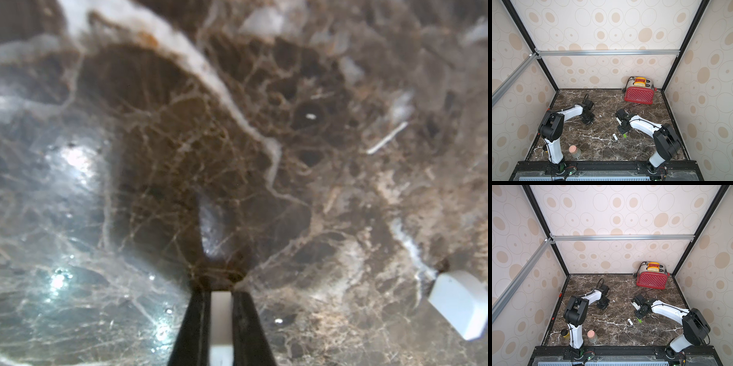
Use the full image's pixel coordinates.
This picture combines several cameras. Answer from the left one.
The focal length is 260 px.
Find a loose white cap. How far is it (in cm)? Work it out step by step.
Pixel: (459, 304)
Opposite edges: (445, 318), (483, 283)
Apparent size = sqrt((483 - 445)^2 + (318 - 283)^2) = 52 px
True size: about 2.1 cm
Depth = focal length * true size / apparent size = 260 * 2.1 / 52 = 10.5 cm
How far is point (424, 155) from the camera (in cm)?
7.9
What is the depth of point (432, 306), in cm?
12.1
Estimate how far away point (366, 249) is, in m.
0.096
